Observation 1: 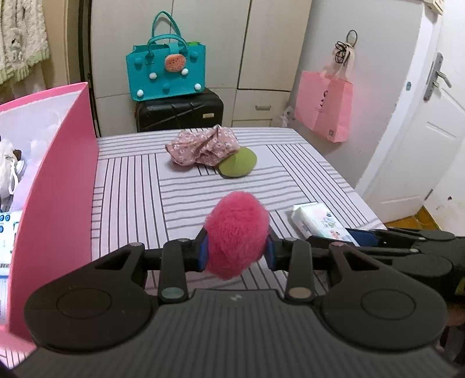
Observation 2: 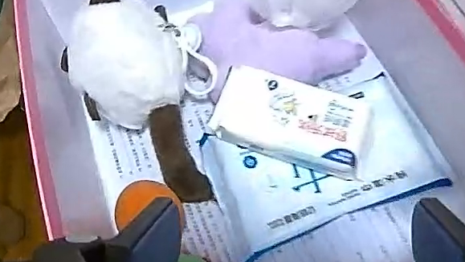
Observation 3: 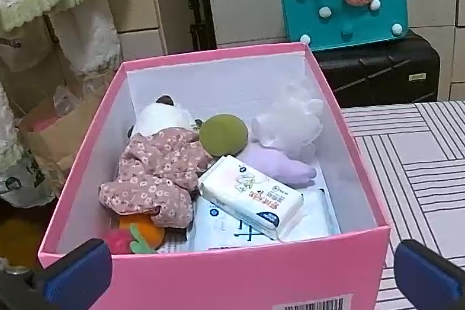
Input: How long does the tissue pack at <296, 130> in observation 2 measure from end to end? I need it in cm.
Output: 8.6 centimeters
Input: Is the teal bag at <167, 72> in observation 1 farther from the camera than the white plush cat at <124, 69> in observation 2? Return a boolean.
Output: true
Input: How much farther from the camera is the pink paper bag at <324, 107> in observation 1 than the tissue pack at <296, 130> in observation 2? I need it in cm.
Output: 53.0 centimeters
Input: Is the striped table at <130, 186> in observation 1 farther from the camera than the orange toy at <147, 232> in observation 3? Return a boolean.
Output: false
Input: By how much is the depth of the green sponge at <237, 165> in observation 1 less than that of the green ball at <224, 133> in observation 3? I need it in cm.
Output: 14.2 centimeters
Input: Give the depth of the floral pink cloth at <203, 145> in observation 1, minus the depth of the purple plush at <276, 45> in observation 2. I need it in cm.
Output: -12.5 centimeters
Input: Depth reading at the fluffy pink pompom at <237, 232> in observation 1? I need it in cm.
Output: 12.9 centimeters
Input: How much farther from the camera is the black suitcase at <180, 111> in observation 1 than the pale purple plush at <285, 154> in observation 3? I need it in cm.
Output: 35.9 centimeters
